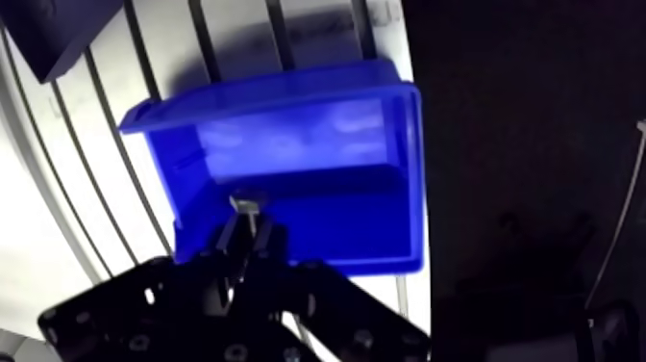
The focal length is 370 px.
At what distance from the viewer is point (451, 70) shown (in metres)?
1.00

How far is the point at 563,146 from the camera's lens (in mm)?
1073

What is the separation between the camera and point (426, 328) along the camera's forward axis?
1.083ft

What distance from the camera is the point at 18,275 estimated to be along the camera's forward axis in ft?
1.24

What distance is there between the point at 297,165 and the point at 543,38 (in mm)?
1053

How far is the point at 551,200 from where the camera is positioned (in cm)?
118.7

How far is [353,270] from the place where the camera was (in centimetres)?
20.0

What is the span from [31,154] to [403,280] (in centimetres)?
37.4

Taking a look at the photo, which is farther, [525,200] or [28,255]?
[525,200]

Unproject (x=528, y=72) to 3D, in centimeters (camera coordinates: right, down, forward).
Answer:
(64.6, -36.5, 96.5)

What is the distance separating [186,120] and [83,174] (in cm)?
18.8

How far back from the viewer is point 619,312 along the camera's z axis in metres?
1.01

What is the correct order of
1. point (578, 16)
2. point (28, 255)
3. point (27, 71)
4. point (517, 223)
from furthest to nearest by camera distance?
point (517, 223)
point (578, 16)
point (28, 255)
point (27, 71)

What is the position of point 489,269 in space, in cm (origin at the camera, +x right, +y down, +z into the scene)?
(69.9, 32.0, 137.4)

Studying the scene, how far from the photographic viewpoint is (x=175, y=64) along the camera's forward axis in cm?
22.6

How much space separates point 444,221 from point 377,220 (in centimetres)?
114.0

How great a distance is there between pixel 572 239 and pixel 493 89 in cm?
77.5

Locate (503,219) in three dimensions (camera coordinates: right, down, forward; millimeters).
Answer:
(684, 104, 1247)

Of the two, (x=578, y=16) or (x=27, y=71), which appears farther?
(x=578, y=16)

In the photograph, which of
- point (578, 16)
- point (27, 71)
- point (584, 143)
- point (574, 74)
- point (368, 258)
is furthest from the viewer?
point (584, 143)

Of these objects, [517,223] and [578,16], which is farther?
[517,223]

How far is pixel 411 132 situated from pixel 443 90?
97.4cm

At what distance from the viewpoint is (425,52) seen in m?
0.98
